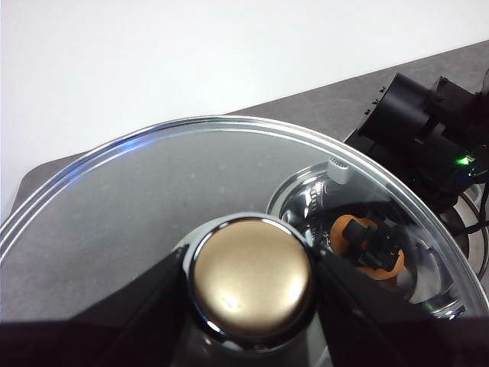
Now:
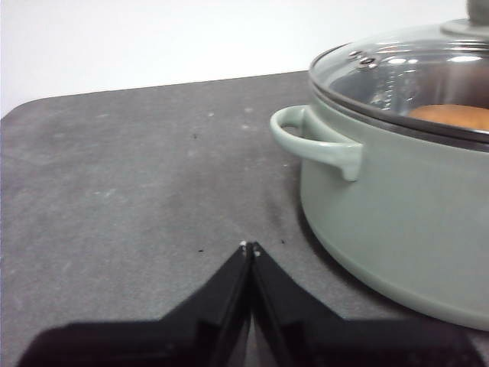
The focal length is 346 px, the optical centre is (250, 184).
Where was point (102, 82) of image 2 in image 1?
[94, 146]
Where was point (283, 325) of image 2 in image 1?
on the gripper
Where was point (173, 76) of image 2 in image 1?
hidden
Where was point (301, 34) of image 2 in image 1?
[257, 79]
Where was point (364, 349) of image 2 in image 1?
on the gripper
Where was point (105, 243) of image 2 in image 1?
hidden
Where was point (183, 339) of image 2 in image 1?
on the gripper
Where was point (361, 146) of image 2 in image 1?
hidden
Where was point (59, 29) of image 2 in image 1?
[49, 113]
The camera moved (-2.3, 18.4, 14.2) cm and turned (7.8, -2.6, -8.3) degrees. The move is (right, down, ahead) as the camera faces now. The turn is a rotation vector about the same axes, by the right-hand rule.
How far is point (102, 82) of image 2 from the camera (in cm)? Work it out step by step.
Same point in image 1: (94, 146)
Lens distortion: small
With the camera's turn undone = (94, 146) rotated by (-7.8, 2.6, 8.3) degrees = (117, 173)
Shift in y = 173 − 82 = 91 px
Pixels from centre = 173 − 184 = -11 px
Depth = (focal length × move down − pixels from centre × move ahead) ÷ shift = (346 × 18.4 − (-11) × 14.2) ÷ 91 = (6366.4 − (-156.2)) ÷ 91 = 6522.6 ÷ 91 = 71.7 cm
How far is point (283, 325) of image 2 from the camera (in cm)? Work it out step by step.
Same point in image 1: it moves with the camera, so can't triangulate
Estimated depth ≈ 7.3 cm
